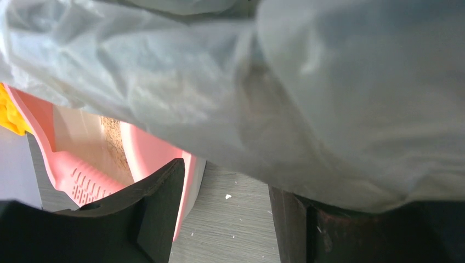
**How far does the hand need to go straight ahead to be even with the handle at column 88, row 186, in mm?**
I'd say 87 millimetres.

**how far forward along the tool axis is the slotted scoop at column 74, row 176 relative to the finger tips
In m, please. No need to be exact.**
0.10 metres from the fingertips.

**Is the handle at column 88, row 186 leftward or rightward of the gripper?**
Left for the handle at column 88, row 186.

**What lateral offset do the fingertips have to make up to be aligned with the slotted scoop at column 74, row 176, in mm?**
Looks like 238 millimetres left.

